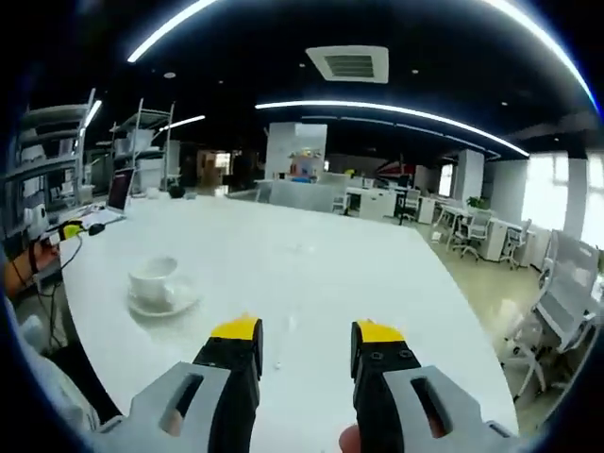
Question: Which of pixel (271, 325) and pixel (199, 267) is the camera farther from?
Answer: pixel (199, 267)

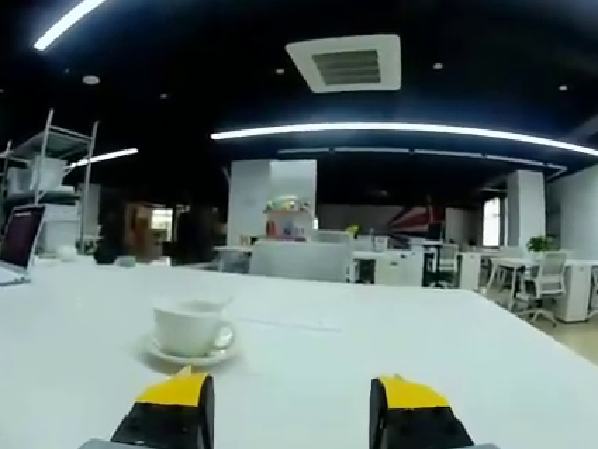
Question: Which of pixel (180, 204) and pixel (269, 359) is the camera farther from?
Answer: pixel (180, 204)

